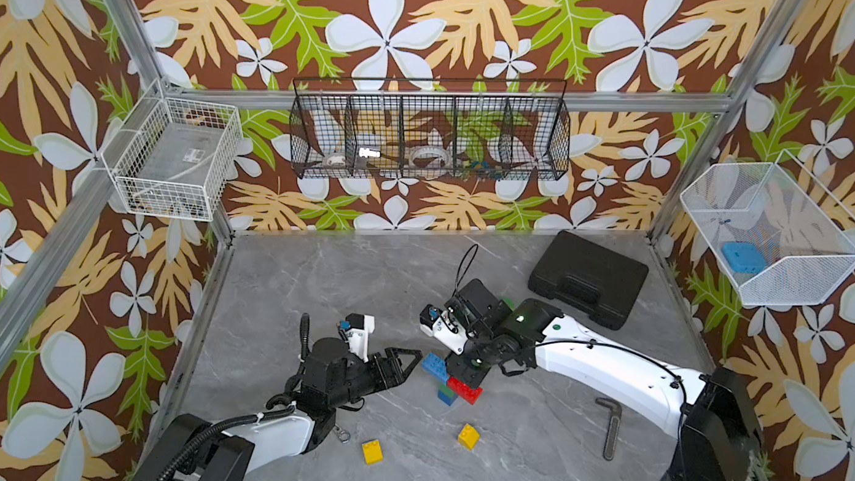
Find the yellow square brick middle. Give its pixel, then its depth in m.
(469, 436), 0.868 m
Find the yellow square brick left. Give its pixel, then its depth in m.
(373, 450), 0.846 m
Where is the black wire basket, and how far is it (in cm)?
(517, 130), 99.0 cm
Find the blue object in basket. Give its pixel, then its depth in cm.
(744, 258), 82.5 cm
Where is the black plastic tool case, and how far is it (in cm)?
(574, 266), 110.4 cm
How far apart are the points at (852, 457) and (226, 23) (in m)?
1.284
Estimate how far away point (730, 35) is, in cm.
87.0
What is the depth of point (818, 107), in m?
0.758
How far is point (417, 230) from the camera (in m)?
1.269
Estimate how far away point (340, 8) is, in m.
0.811
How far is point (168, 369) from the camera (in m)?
0.999
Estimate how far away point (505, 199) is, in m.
1.196
